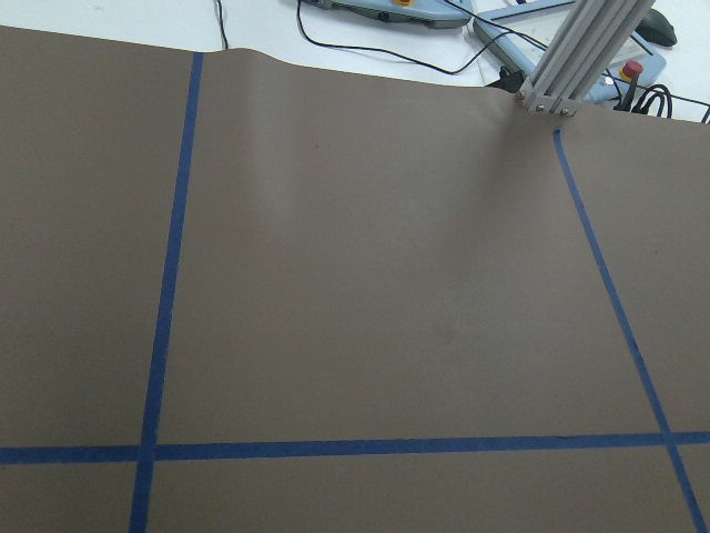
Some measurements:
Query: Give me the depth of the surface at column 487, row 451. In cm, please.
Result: 37.9 centimetres
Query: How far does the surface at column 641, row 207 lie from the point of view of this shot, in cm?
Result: 56.0 centimetres
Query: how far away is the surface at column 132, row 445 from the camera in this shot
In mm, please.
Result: 329 millimetres
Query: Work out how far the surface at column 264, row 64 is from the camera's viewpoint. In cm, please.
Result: 53.7 centimetres
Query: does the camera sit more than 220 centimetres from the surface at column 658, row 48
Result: no
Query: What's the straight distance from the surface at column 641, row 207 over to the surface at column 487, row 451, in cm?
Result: 34.5 centimetres
